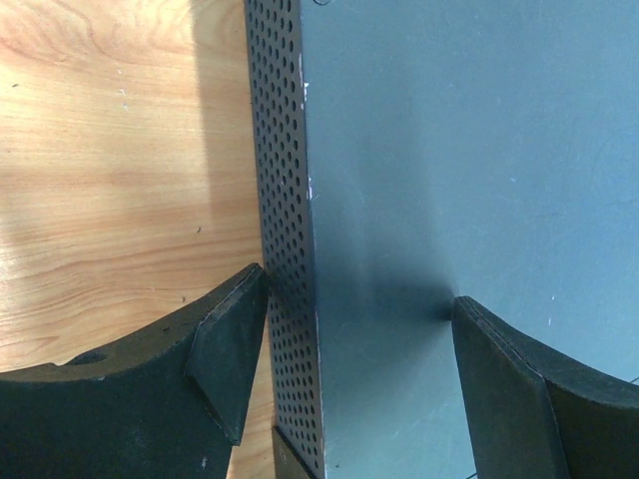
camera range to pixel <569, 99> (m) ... 0.16
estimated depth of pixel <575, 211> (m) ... 0.17
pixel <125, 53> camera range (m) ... 0.13
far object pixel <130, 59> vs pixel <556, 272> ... pixel <556, 272>
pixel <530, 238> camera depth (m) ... 0.16
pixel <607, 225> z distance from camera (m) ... 0.18
